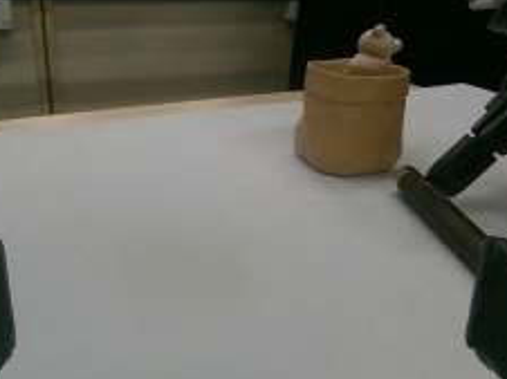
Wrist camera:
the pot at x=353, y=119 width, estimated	7.1 cm
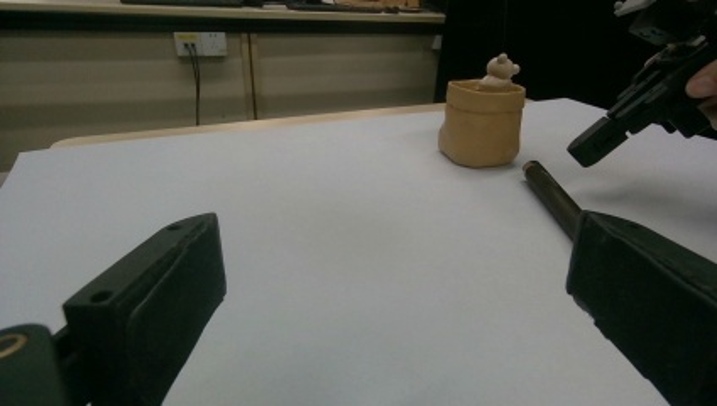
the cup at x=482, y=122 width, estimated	7.5 cm
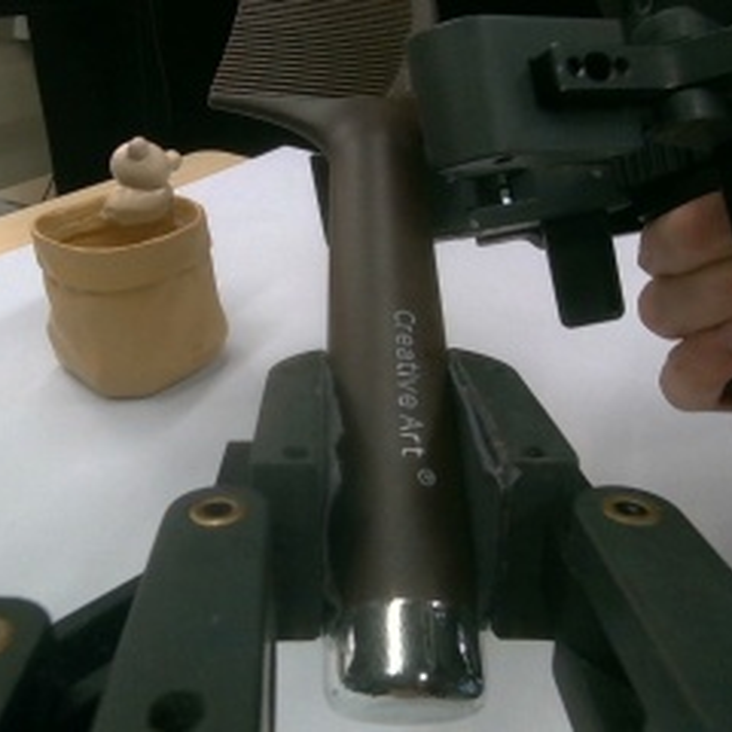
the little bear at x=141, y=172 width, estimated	2.6 cm
